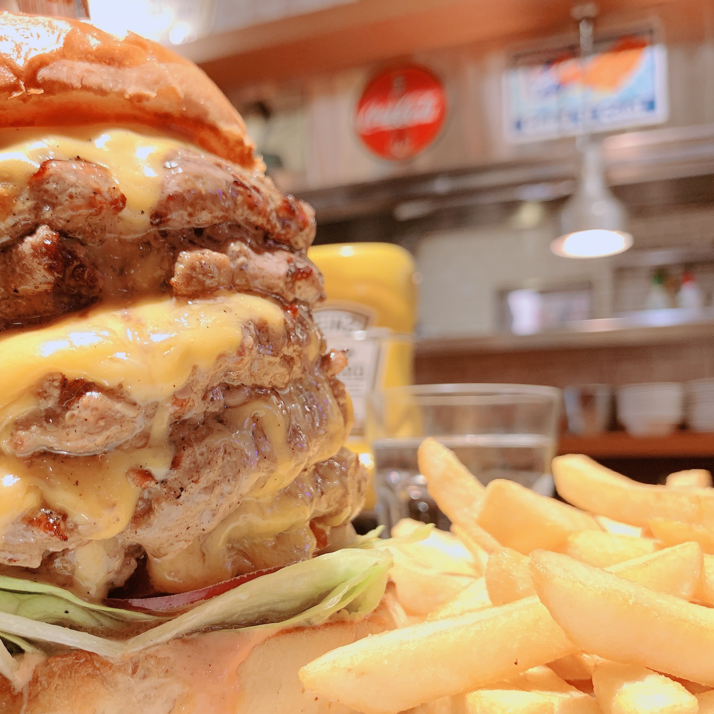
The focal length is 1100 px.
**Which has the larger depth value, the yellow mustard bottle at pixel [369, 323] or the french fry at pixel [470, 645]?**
The more distant is the yellow mustard bottle.

